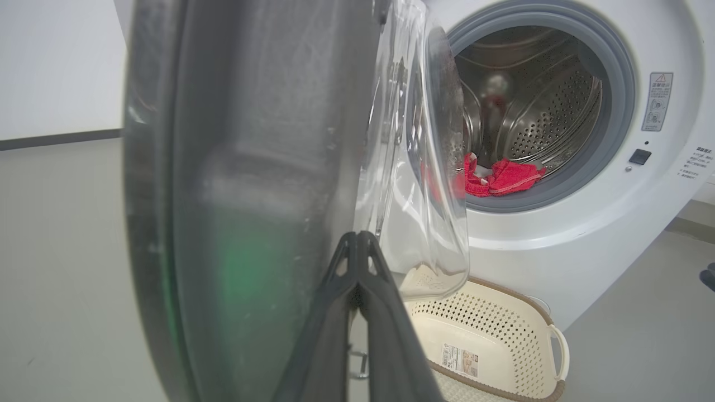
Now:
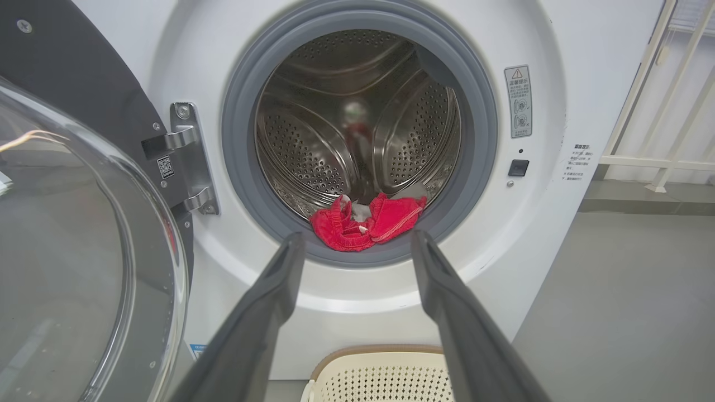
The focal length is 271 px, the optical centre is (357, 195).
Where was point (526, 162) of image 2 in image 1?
[648, 153]
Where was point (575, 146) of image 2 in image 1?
[697, 148]
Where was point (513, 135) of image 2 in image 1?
[643, 128]
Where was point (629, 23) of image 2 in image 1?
out of view
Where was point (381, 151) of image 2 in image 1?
[510, 124]
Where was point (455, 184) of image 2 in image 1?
[577, 160]
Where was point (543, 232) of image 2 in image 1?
[646, 217]
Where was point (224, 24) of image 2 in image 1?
[442, 12]
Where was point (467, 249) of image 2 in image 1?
[571, 216]
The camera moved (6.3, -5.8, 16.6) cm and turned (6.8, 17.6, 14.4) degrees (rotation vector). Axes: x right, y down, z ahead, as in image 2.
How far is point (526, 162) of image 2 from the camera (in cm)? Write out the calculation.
Match in image 1: (648, 153)
Lens distortion: too large to triangulate
Depth by eye ≈ 33.5 cm
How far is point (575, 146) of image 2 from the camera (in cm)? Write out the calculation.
Match in image 1: (697, 148)
Lens distortion: too large to triangulate
Depth by eye ≈ 31.0 cm
